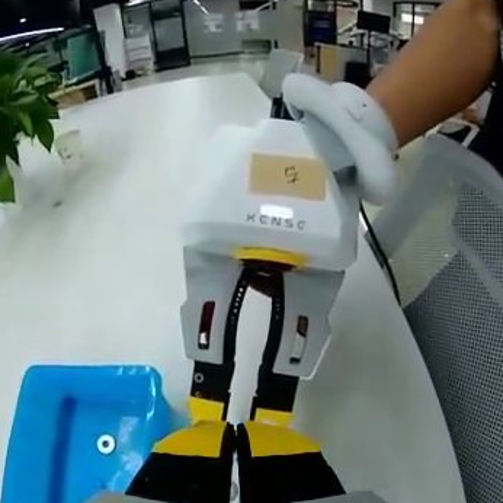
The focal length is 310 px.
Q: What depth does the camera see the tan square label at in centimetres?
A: ~9.5 centimetres
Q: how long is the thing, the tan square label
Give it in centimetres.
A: ~2.5 centimetres
